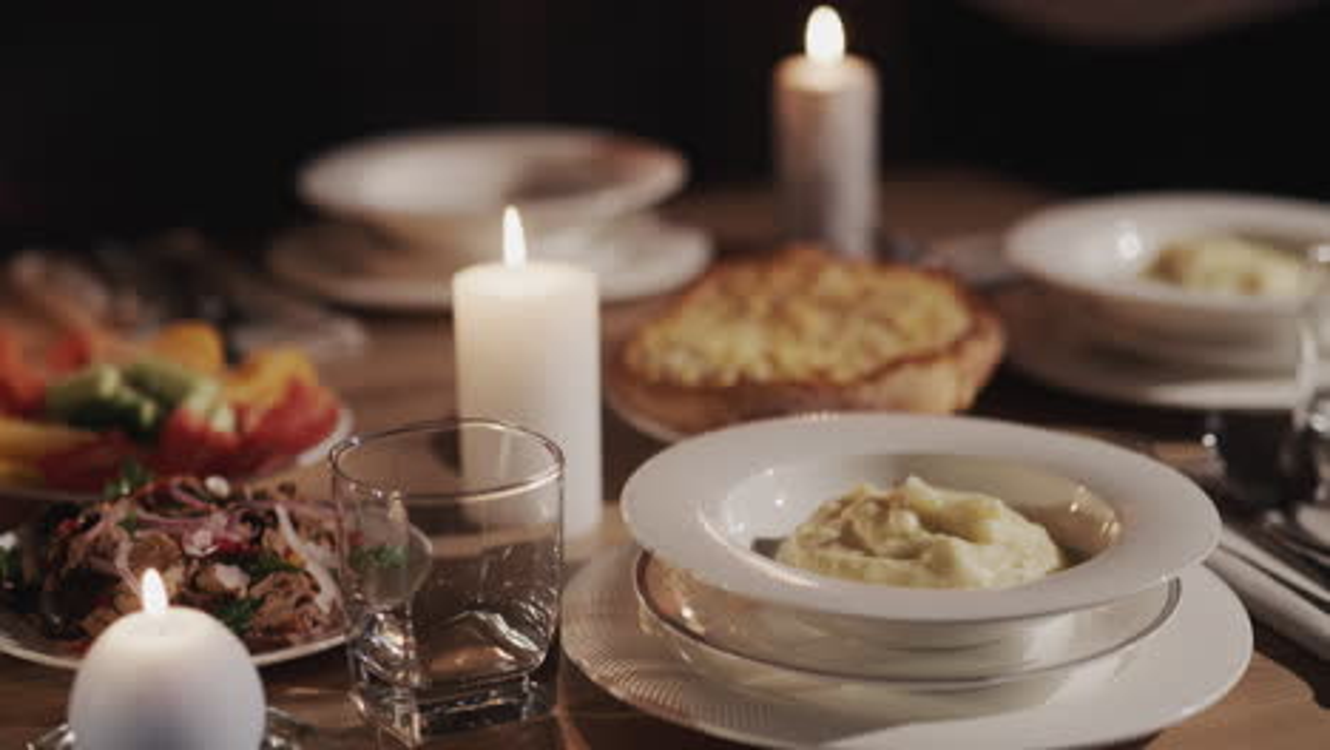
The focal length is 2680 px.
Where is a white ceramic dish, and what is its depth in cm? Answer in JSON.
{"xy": [879, 450], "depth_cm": 114.5}
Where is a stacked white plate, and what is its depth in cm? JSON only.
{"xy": [467, 203], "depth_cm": 171.6}
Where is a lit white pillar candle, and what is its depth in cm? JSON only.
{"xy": [535, 359], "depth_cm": 120.6}
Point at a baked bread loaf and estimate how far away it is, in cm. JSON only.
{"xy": [808, 345], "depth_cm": 135.0}
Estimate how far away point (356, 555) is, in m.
1.021
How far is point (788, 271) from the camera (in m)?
1.465
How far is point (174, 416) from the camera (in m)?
1.263
